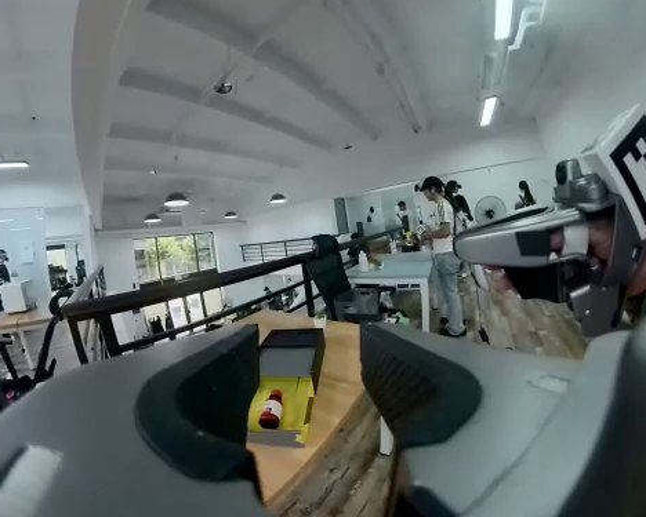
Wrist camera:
The bottle at [271, 410] lies at a distance from the spot at [298, 90] of about 4.29 m.
The spot at [452, 214] lies at a distance from the spot at [492, 192] of about 4.07 m.
The spot at [160, 127] lies at a distance from the spot at [312, 305] of about 4.63 m.
The spot at [330, 252] lies at a distance from the spot at [156, 105] of about 3.99 m.
The distance between the lens and the spot at [330, 252] is 1.72 m.
The camera is separated from the bottle at [271, 410] by 0.43 m.
